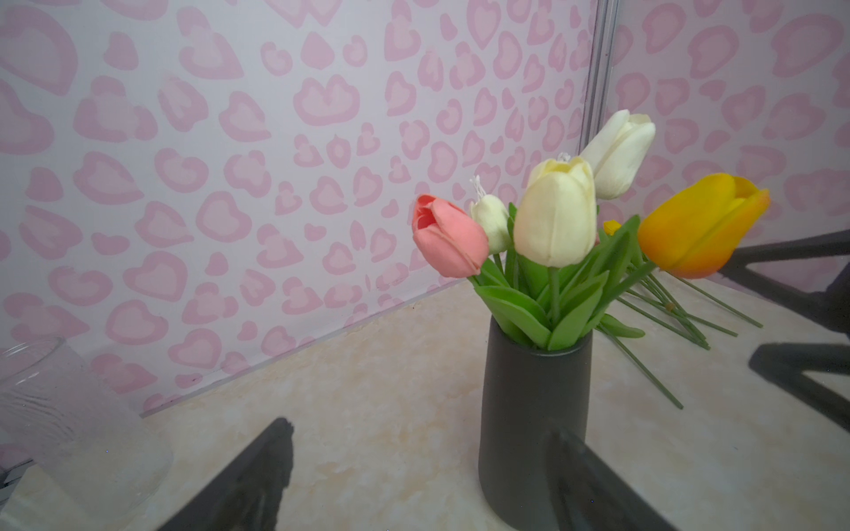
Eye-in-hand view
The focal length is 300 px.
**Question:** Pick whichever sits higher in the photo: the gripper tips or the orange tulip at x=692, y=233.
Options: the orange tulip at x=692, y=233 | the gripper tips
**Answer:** the orange tulip at x=692, y=233

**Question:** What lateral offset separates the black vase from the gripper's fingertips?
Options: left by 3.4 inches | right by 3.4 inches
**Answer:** right by 3.4 inches

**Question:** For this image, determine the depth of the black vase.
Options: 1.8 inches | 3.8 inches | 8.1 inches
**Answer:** 8.1 inches

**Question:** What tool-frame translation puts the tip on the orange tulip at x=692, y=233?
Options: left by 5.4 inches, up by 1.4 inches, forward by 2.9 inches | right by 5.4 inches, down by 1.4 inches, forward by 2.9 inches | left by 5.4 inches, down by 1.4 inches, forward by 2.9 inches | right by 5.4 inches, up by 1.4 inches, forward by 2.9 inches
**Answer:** right by 5.4 inches, up by 1.4 inches, forward by 2.9 inches

